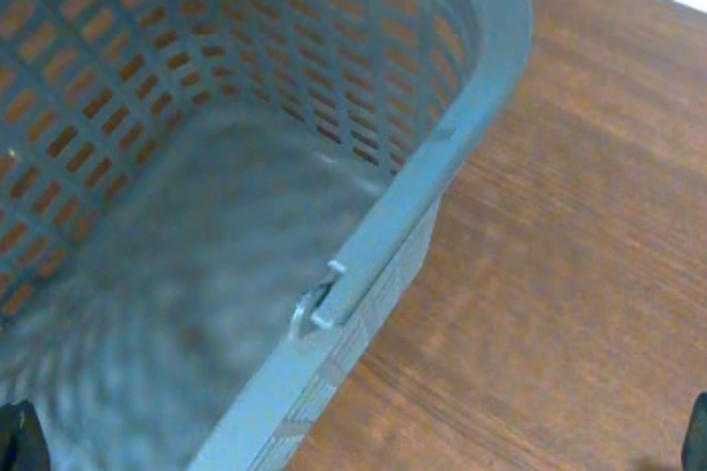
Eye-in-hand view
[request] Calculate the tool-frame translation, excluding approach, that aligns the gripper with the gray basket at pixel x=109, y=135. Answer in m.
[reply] left: 0.193 and down: 0.093
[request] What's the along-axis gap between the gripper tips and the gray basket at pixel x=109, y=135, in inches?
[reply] 15.0
